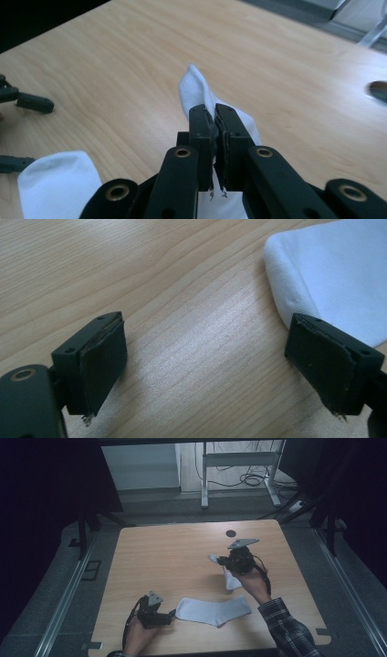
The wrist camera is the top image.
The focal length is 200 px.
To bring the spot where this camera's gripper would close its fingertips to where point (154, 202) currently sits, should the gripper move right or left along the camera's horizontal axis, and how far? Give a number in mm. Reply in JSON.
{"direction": "left", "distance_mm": 19}

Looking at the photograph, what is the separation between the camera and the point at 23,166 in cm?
21.9

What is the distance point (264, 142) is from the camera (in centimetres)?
23.9

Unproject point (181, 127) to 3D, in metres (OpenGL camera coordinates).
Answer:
(-0.016, -0.024, -0.259)

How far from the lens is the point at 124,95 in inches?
11.68

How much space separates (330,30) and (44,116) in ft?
5.20

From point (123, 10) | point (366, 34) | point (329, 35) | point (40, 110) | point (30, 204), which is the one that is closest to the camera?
point (30, 204)

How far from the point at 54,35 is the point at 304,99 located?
0.48 m

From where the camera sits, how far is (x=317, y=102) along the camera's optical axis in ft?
0.88

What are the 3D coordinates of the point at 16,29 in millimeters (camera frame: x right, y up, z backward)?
(-491, 225, -550)

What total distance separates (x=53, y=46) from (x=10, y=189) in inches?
10.56

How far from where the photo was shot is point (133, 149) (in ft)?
0.81

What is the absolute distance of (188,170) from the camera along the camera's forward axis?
62mm

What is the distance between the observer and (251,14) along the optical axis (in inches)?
15.61

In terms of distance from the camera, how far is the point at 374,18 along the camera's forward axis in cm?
131.6

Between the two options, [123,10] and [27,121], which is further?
[123,10]

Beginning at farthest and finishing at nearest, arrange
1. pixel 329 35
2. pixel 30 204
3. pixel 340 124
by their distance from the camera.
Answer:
pixel 329 35
pixel 340 124
pixel 30 204

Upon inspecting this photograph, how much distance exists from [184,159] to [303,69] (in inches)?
11.91

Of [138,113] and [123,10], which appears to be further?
[123,10]

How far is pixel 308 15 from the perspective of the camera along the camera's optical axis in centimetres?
139.3

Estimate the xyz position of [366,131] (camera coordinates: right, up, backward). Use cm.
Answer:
(21.1, -2.6, -23.9)

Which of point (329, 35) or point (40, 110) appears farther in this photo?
point (329, 35)

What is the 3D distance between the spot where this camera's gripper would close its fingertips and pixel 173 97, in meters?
0.18

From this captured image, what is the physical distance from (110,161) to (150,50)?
203mm

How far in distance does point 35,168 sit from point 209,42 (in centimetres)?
30.9

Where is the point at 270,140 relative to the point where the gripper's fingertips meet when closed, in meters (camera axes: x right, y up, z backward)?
(0.084, -0.032, -0.128)

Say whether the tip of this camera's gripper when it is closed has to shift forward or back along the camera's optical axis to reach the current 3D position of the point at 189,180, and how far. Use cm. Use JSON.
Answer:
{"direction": "back", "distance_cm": 5.5}
